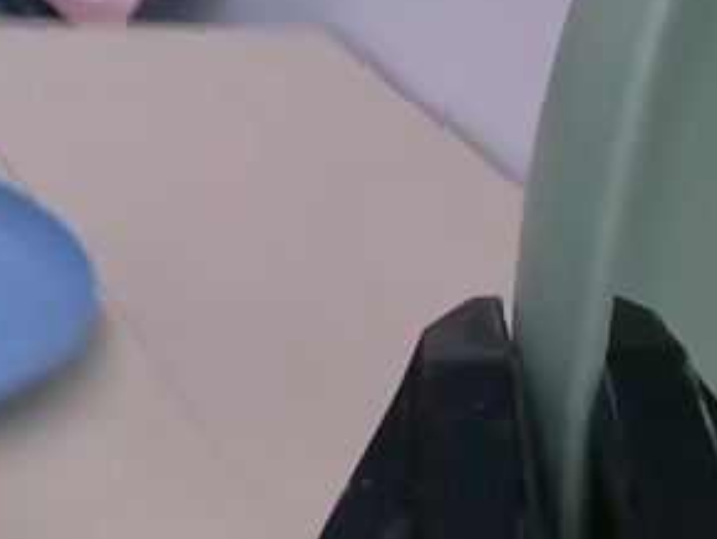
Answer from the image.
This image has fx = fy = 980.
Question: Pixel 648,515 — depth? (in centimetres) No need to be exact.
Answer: 6

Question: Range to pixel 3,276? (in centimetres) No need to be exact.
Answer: 49

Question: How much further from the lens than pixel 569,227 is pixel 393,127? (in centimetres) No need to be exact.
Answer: 74

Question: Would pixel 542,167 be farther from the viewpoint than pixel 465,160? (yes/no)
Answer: no

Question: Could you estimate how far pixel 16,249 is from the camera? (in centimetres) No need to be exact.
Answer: 50

